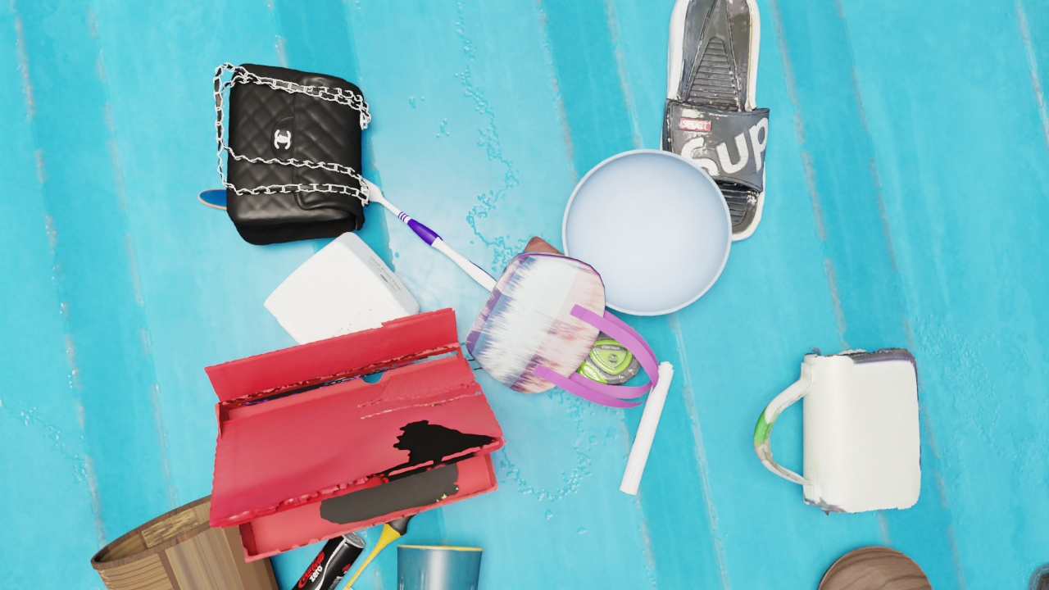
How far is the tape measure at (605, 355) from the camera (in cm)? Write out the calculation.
Edge pixels: (592, 346), (637, 374)
Physical span across the view ≈ 5.1 cm
Span in pixels = sqrt((637 - 592)^2 + (374 - 346)^2) = 53 px
Focal length ≈ 750 px
Depth = focal length * physical span / span in pixels = 750 * 5.1 / 53 = 72.2 cm
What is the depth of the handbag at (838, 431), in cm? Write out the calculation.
Edge pixels: (753, 432), (919, 432)
Physical span across the view ≈ 15.6 cm
Span in pixels = 919 - 753 = 166 px
Depth = focal length * physical span / span in pixels = 750 * 15.6 / 166 = 70.5 cm
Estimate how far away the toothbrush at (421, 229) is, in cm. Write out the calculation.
Edge pixels: (363, 185), (493, 288)
Physical span across the view ≈ 16.0 cm
Span in pixels = sqrt((493 - 363)^2 + (288 - 185)^2) = 166 px
Depth = focal length * physical span / span in pixels = 750 * 16.0 / 166 = 72.3 cm
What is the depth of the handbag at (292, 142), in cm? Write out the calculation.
Edge pixels: (289, 68), (289, 242)
Physical span across the view ≈ 15.4 cm
Span in pixels = 242 - 68 = 174 px
Depth = focal length * physical span / span in pixels = 750 * 15.4 / 174 = 66.4 cm
